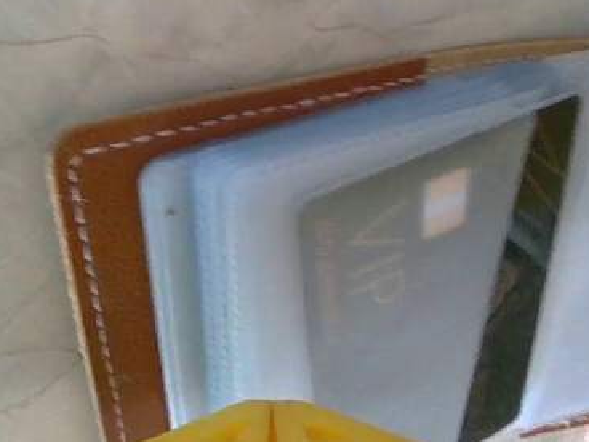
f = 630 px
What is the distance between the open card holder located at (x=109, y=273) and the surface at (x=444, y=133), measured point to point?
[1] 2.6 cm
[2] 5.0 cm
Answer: [2] 5.0 cm
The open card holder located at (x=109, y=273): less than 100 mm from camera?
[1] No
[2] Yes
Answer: [2] Yes
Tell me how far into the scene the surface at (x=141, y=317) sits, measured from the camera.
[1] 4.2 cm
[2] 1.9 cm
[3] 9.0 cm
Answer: [3] 9.0 cm
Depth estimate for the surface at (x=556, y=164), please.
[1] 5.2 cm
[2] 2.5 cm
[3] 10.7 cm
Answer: [3] 10.7 cm
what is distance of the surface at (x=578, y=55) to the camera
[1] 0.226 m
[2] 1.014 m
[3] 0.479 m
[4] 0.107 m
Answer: [4] 0.107 m
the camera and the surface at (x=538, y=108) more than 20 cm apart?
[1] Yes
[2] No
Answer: [2] No
